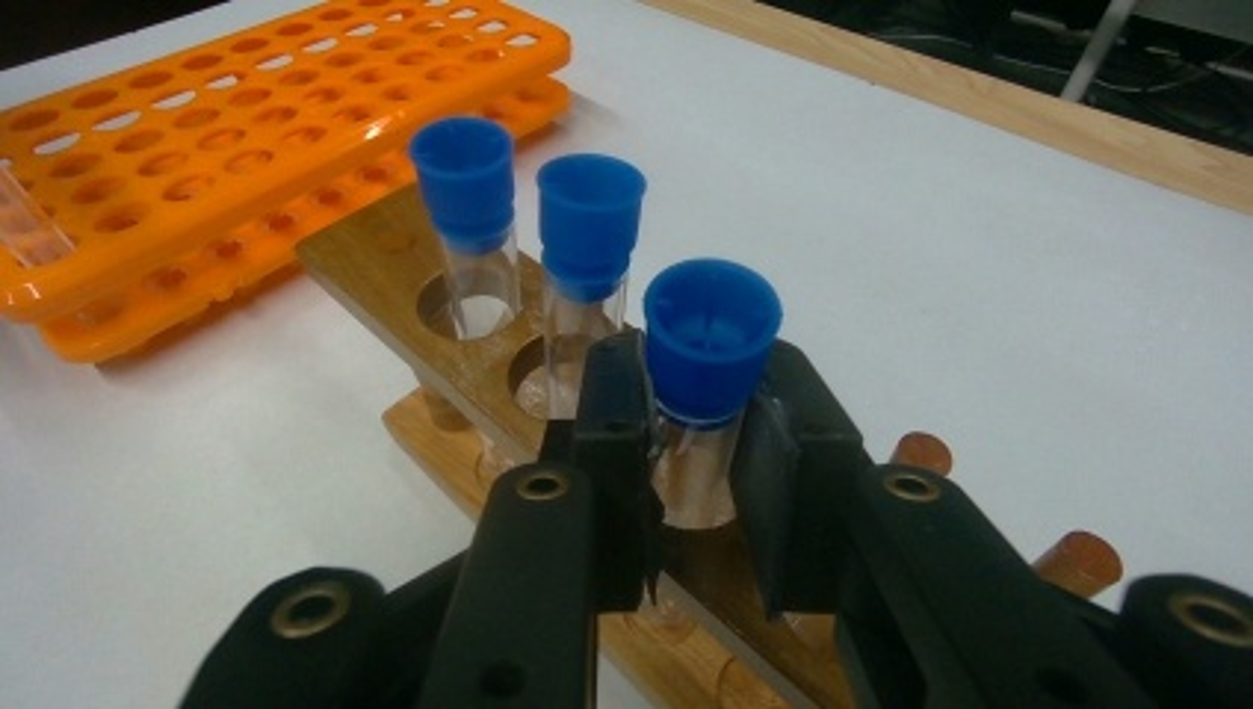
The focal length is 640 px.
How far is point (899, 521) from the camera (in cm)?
6.4
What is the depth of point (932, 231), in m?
0.28
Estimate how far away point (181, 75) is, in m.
0.28
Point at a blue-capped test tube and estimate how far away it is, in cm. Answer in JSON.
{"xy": [710, 302], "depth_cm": 8.0}
